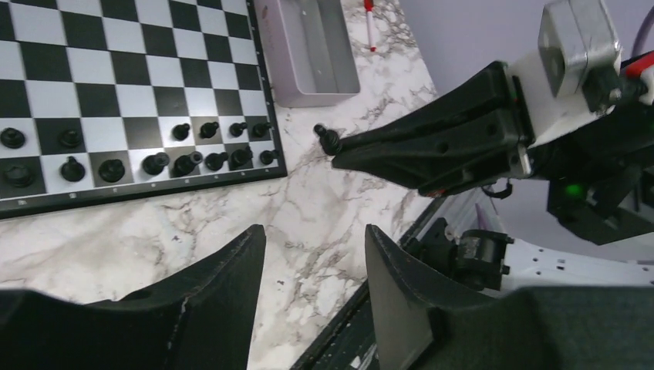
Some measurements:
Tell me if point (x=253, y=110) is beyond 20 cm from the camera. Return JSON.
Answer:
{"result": true}
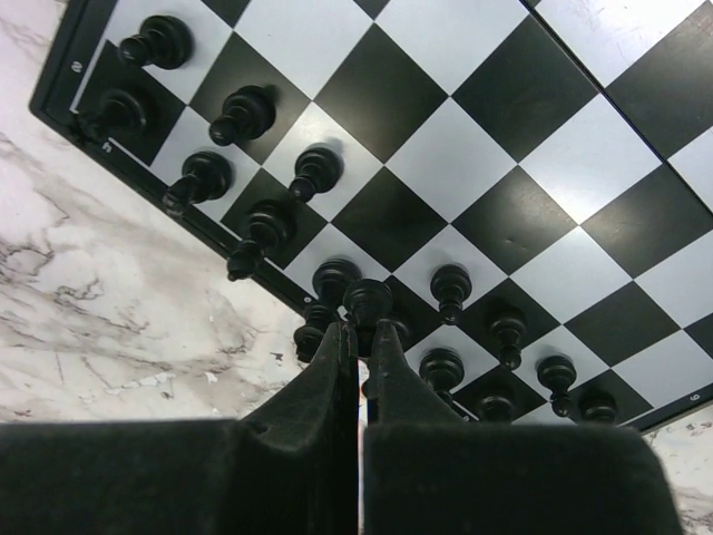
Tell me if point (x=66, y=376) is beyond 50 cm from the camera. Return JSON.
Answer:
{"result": false}
